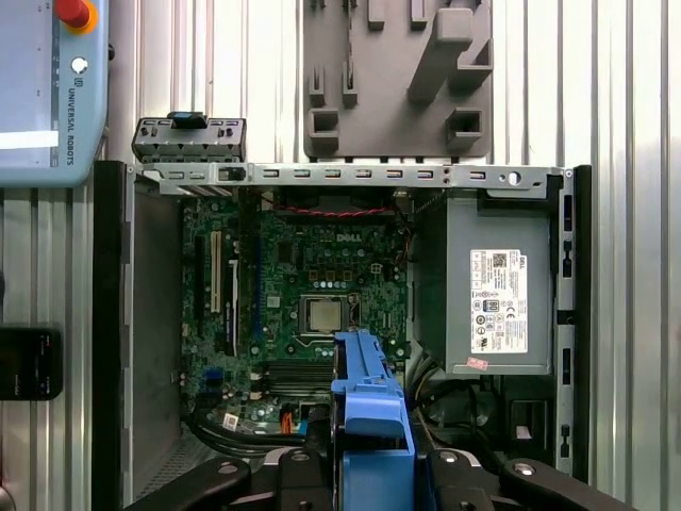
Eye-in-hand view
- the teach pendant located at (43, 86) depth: 43.9 centimetres
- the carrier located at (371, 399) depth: 13.0 centimetres
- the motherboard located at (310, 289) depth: 45.4 centimetres
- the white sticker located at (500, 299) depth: 31.4 centimetres
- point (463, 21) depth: 32.8 centimetres
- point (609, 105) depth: 47.3 centimetres
